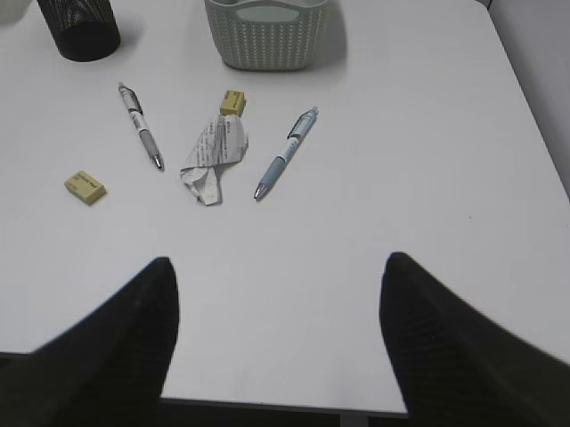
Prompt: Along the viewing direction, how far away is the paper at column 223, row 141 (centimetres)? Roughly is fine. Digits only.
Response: 43

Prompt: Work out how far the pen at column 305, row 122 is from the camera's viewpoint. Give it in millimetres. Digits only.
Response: 474

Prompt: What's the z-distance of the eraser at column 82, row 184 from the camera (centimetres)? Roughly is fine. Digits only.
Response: 41

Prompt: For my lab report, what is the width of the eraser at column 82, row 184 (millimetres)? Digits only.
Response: 21

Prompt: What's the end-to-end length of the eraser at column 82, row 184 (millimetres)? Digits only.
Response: 33

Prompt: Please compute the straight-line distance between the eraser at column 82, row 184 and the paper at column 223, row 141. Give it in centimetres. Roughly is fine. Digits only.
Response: 14

